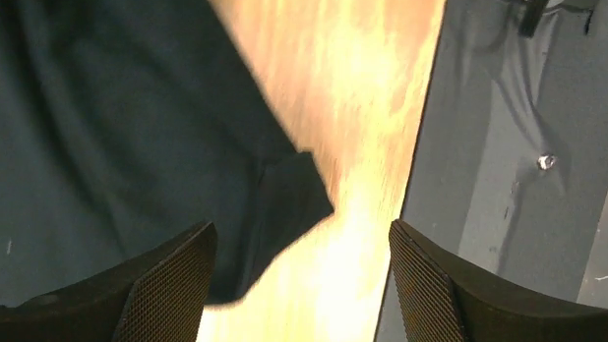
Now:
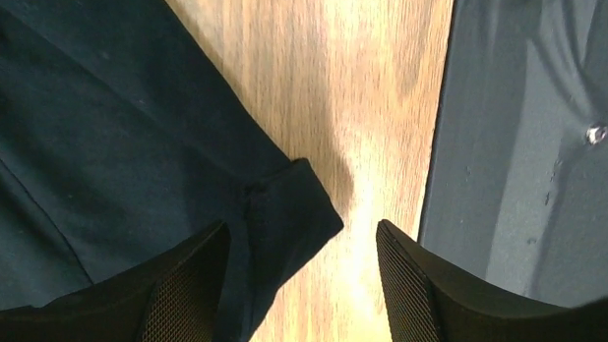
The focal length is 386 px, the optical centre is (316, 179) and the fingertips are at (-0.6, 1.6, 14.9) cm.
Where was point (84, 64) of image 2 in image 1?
[152, 52]
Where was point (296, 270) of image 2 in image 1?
[291, 241]
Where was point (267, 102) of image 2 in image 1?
[283, 105]
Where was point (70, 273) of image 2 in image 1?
[101, 227]
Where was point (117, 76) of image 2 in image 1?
[173, 66]
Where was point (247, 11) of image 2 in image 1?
[277, 34]
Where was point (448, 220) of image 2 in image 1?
[422, 223]
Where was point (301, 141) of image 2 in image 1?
[307, 139]
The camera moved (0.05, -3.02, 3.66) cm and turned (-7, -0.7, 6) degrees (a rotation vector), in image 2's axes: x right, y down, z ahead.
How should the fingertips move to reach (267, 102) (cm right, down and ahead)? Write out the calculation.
Same point in image 1: (283, 105)
Lens distortion: small
With the camera's turn undone = (283, 105) rotated by (7, 0.7, -6) degrees = (276, 59)
Parallax in y = 59 − 102 = -43 px
Pixels from centre = 59 − 179 = -120 px
Depth = (focal length × move down − pixels from centre × move ahead) ÷ parallax = (386 × (-3.02) − (-120) × 3.66) ÷ (-43) = (-1165.72 − (-439.2)) ÷ (-43) = -726.52 ÷ (-43) = 16.9 cm
Right of the camera = (x − centre x) × depth ÷ focal length = (267 − 316) × 16.9 ÷ 386 = -2.1 cm
Down from the camera = (y − centre y) × depth ÷ focal length = (102 − 179) × 16.9 ÷ 386 = -3.4 cm
Offset = (right, down, depth) − fingertips = (-2.1, -3.4, 16.9) − (-0.6, 1.6, 14.9) = (-1.5, -5.0, 2.0) cm
Between the fingers? no
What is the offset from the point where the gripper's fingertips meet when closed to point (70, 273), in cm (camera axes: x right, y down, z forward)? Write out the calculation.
Same point in image 1: (101, 227)
Lens distortion: small
With the camera's turn undone = (101, 227) rotated by (7, 0.7, -6) degrees = (113, 201)
Parallax in y = 201 − 273 = -72 px
Pixels from centre = 201 − 179 = 22 px
Depth = (focal length × move down − pixels from centre × move ahead) ÷ parallax = (386 × (-3.02) − 22 × 3.66) ÷ (-72) = (-1165.72 − 80.52) ÷ (-72) = -1246.24 ÷ (-72) = 17.3 cm
Right of the camera ≈ -11.2 cm
Down from the camera ≈ 4.3 cm
Offset = (right, down, depth) − fingertips = (-11.2, 4.3, 17.3) − (-0.6, 1.6, 14.9) = (-10.6, 2.7, 2.4) cm
Between the fingers? no
